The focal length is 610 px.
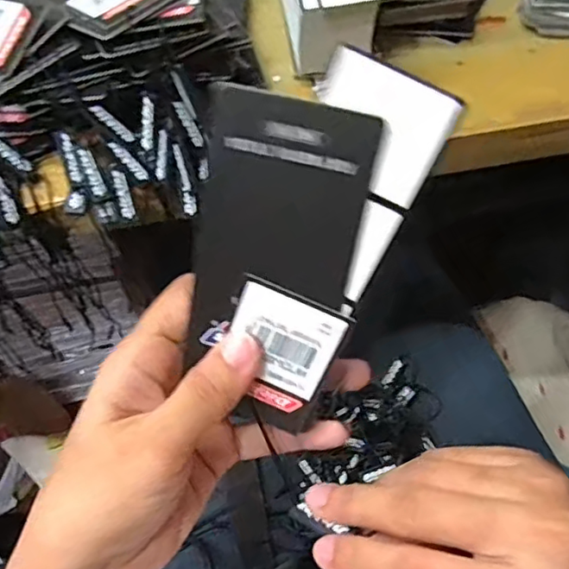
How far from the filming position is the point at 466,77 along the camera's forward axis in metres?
0.35

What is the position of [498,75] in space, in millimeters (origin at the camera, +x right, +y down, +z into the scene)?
(118, -112, 354)

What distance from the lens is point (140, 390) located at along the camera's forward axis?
0.649ft

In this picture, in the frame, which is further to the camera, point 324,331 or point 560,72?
point 560,72

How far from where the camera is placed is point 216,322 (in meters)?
0.20

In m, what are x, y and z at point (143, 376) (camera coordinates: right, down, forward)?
(-0.047, 0.032, 0.200)

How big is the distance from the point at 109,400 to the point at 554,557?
0.14 m

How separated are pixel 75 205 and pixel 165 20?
0.10 meters

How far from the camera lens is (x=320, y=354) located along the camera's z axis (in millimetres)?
203

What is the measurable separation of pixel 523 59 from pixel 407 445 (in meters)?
0.24

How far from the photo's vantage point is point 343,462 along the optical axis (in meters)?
0.40

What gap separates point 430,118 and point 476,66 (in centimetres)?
20.7

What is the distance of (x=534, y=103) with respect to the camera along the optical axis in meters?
0.35

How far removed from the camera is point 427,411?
42.8cm

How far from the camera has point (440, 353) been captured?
45.2 centimetres

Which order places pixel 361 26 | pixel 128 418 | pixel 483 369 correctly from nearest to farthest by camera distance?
pixel 128 418 < pixel 361 26 < pixel 483 369

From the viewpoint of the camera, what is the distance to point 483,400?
1.443 feet

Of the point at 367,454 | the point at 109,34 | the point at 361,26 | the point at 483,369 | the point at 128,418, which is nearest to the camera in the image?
the point at 128,418

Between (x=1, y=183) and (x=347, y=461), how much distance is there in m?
0.27

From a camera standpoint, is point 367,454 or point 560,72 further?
point 367,454

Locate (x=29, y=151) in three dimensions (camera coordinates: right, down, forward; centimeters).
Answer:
(-12.7, -6.4, 31.3)

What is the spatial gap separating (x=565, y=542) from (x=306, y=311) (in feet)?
0.34

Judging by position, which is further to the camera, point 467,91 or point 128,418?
point 467,91
